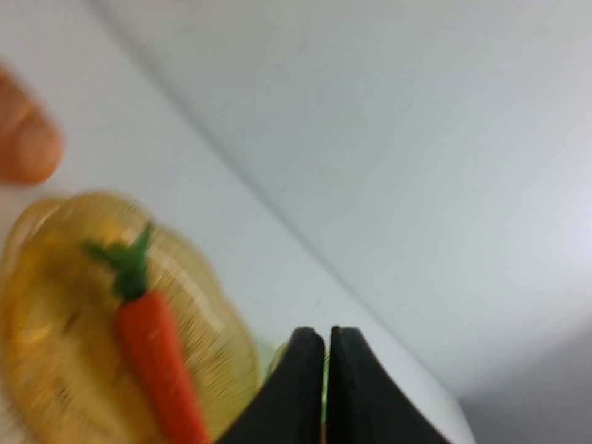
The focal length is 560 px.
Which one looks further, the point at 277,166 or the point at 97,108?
the point at 277,166

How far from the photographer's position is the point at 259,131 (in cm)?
65.4

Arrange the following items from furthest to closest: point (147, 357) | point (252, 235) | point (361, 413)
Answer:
point (252, 235), point (147, 357), point (361, 413)

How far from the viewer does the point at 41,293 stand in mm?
303

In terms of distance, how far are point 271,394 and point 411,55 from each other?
1.905 ft

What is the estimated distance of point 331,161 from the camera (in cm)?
68.1

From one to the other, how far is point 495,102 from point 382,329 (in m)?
0.36

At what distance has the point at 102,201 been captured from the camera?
14.97 inches

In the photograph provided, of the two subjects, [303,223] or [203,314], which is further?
[303,223]

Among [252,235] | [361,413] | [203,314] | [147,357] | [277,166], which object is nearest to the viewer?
[361,413]

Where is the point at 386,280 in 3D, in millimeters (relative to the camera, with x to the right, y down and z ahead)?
(131, 84, 794)

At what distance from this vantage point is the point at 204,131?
591mm

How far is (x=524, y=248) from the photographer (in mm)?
766

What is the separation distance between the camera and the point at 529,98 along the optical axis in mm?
637

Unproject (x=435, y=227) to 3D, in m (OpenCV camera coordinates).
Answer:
(0.187, 0.007, 0.741)

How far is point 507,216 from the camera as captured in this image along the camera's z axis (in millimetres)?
733

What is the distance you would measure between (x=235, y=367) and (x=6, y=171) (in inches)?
8.29

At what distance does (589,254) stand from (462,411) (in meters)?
0.36

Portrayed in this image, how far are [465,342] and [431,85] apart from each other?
1.453 ft

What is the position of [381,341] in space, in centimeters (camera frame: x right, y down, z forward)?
(12.1, 17.0, 78.3)

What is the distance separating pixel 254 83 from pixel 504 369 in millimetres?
626

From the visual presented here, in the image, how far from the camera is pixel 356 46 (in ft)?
1.99

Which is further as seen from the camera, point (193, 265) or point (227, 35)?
point (227, 35)
